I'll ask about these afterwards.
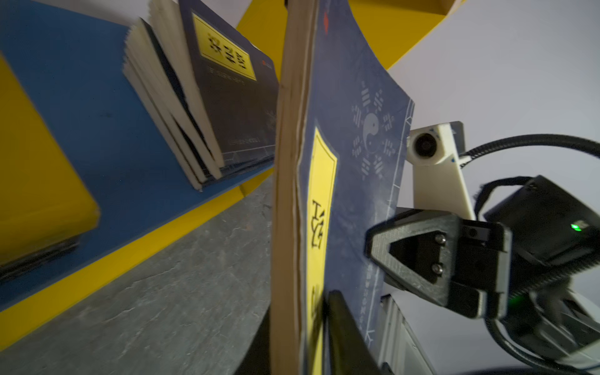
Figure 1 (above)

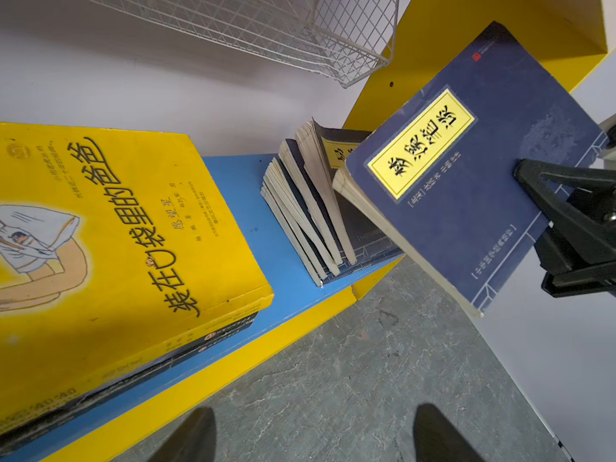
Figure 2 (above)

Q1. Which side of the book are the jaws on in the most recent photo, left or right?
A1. left

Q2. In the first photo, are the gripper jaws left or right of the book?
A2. right

